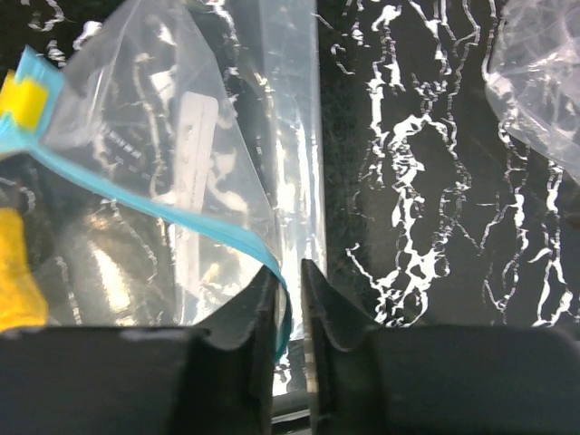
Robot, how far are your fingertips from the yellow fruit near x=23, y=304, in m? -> 0.17
